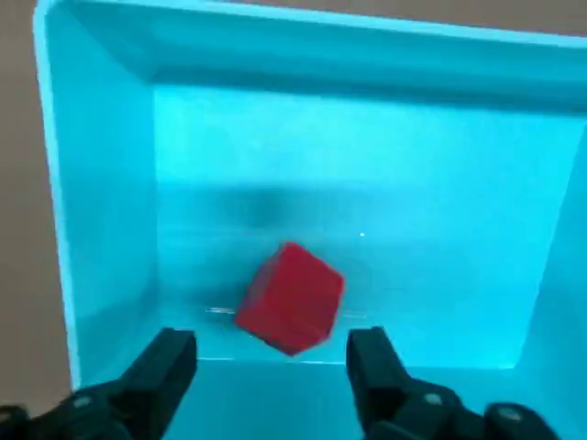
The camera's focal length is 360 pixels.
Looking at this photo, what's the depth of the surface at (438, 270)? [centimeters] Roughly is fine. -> 27 centimeters.
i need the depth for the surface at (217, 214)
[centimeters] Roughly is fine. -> 25 centimeters.
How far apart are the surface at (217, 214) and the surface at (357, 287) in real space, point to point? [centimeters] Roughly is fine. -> 12 centimeters.
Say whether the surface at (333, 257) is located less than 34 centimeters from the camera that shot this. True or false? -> True.
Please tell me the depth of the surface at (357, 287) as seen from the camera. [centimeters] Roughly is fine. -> 27 centimeters.
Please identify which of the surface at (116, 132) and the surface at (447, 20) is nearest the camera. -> The surface at (116, 132).
